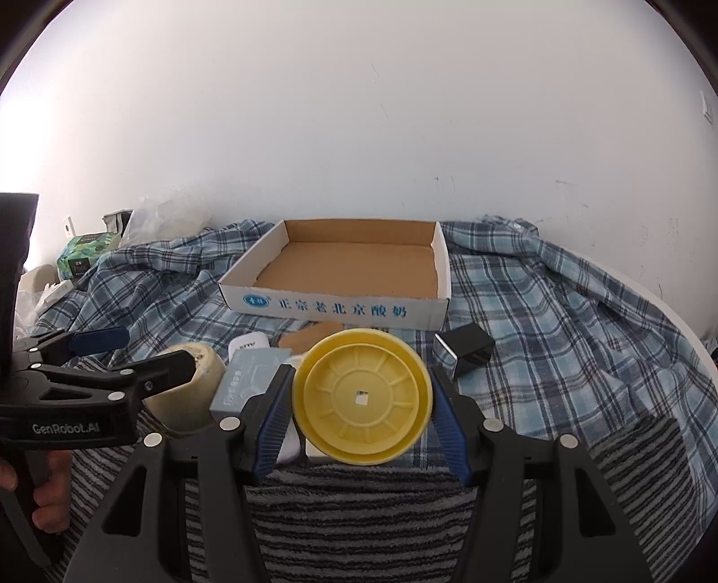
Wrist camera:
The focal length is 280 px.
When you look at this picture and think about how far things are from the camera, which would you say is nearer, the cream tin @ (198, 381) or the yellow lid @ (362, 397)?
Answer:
the yellow lid
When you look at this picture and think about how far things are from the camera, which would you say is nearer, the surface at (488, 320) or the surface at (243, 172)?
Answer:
the surface at (488, 320)
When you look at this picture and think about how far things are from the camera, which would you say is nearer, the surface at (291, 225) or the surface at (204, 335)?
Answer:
the surface at (204, 335)
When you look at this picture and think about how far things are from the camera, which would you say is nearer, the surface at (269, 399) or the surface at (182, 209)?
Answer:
the surface at (269, 399)
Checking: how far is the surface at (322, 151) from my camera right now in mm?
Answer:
approx. 415 mm
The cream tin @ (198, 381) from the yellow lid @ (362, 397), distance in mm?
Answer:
approx. 109 mm
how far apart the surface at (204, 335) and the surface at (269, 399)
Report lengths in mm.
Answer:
approx. 230 mm
